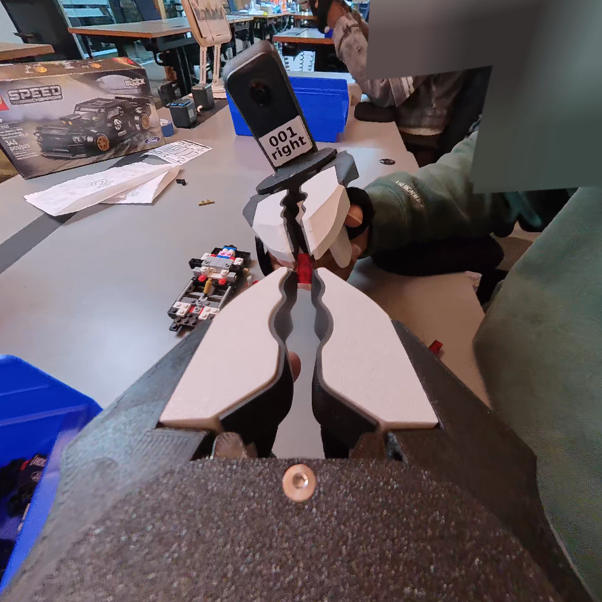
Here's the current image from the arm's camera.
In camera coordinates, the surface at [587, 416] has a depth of 6.5 inches.
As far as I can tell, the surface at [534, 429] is 7.5 inches from the camera.
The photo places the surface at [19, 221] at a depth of 15.8 inches.
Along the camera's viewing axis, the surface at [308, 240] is 5.5 inches out.
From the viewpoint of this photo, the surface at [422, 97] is 33.8 inches away.
